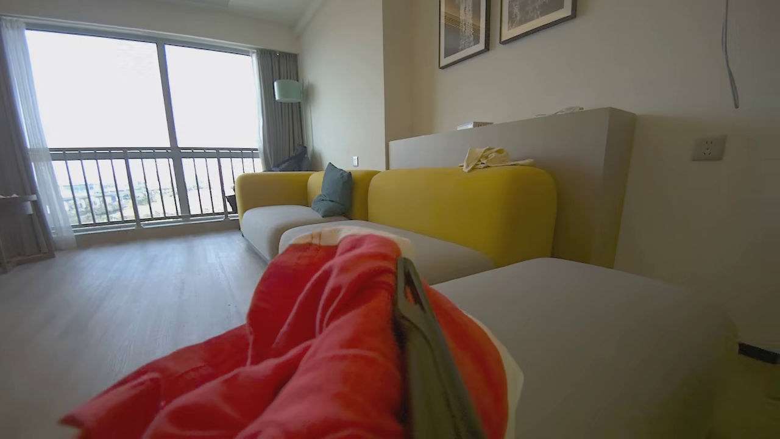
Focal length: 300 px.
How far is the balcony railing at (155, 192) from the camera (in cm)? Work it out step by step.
Physical span ≈ 76.6 cm
Opposite edges: (155, 148), (156, 220)
Span in the image = √((156 − 155)² + (220 − 148)²) = 72 px
Distance from the camera = focal length × physical span / span in the image = 300 × 76.6 / 72 = 319.2 cm
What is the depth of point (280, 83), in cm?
335.5
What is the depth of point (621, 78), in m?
1.236
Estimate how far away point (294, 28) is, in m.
3.540
